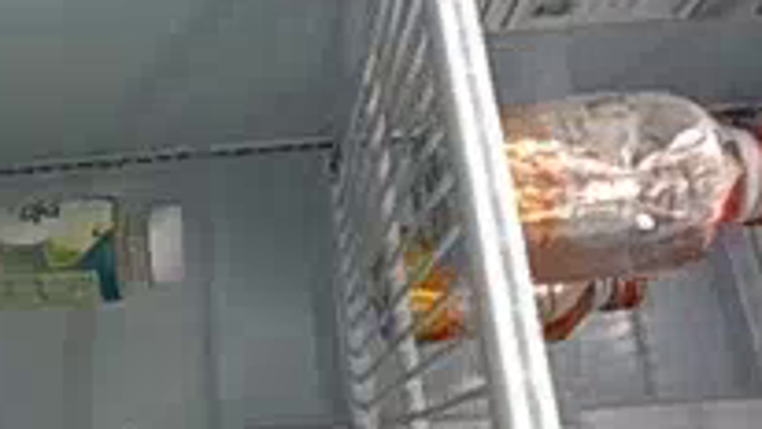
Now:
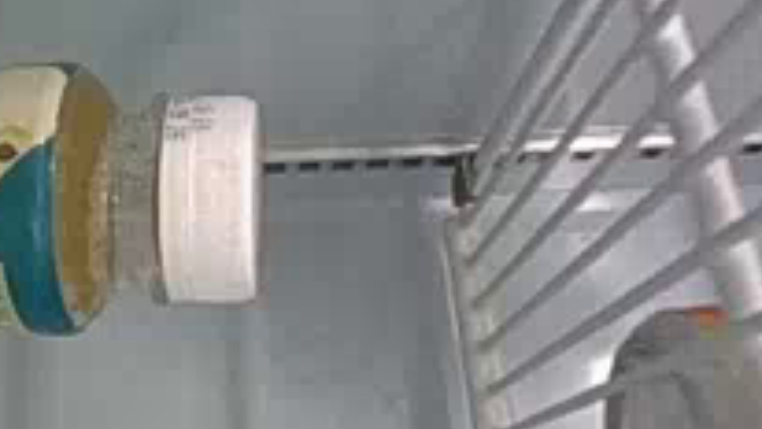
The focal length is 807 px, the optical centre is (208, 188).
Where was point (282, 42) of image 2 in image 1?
[219, 93]
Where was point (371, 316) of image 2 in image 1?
[287, 237]
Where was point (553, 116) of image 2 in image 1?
[381, 120]
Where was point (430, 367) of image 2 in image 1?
[322, 266]
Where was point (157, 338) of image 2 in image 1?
hidden
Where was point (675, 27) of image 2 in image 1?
[375, 104]
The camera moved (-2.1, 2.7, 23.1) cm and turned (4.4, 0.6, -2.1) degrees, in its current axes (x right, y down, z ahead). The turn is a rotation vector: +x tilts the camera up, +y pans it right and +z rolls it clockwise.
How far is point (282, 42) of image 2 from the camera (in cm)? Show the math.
Match in image 1: (219, 93)
Lens distortion: small
Without the rotation = (219, 93) rotated by (-4.4, -0.6, 2.1) degrees = (213, 156)
Parallax in y = 156 - 42 = 114 px
Pixels from centre = 156 - 188 = -32 px
Depth = (focal length * move down - pixels from centre * move ahead) / parallax = (807 * 2.7 - (-32) * 23.1) / 114 = (2178.9 - (-739.2)) / 114 = 2918.1 / 114 = 25.6 cm
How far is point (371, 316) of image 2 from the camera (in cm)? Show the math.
Match in image 1: (287, 237)
Lens distortion: small
Without the rotation = (287, 237) rotated by (-4.4, -0.6, 2.1) degrees = (276, 302)
Parallax in x = 276 - 371 = -95 px
Pixels from centre = 276 - 208 = 68 px
Depth = (focal length * move right - pixels from centre * move ahead) / parallax = (807 * (-2.1) - 68 * 23.1) / (-95) = (-1694.7 - 1570.8) / (-95) = -3265.5 / (-95) = 34.4 cm
